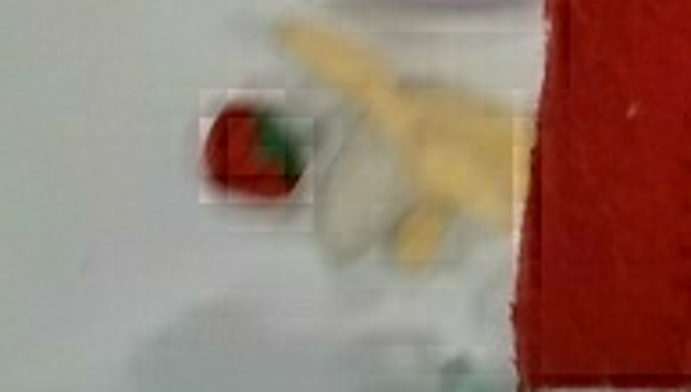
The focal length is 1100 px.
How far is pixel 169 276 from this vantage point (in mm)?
480

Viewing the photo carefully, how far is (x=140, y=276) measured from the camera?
48.1 centimetres

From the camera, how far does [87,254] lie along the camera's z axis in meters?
0.485

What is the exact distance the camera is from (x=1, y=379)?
0.486 m

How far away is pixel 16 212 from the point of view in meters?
0.492

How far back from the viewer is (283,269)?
1.557 ft

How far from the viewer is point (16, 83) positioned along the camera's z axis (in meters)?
0.504

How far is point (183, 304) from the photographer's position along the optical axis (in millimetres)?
477
